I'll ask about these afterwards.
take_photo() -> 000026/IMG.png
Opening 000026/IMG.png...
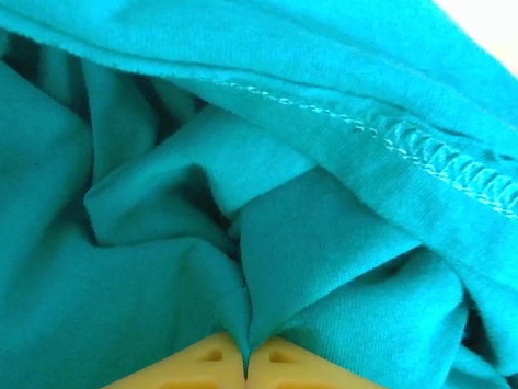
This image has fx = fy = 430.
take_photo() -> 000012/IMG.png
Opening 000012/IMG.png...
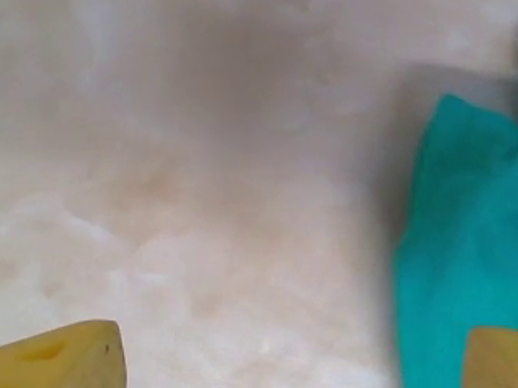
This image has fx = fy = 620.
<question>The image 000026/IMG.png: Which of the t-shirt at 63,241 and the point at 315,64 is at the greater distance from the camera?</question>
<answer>t-shirt at 63,241</answer>
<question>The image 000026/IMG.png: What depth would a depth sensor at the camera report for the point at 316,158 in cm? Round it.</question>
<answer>9</answer>
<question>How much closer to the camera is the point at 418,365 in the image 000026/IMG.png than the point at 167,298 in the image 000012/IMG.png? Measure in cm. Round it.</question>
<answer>9</answer>
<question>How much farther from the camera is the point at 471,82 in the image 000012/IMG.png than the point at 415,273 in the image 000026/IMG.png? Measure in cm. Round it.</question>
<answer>9</answer>
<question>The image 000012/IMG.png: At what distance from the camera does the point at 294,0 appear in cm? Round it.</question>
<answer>17</answer>
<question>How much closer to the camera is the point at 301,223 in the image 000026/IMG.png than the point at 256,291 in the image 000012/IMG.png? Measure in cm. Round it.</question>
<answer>9</answer>
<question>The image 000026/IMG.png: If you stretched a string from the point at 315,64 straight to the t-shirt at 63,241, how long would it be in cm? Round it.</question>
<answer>8</answer>
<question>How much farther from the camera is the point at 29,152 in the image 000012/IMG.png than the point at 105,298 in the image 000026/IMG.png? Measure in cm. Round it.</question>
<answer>7</answer>
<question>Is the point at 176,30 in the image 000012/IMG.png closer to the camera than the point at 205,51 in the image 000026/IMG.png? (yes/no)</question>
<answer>No.</answer>
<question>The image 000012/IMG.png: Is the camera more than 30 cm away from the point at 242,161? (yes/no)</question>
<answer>No.</answer>
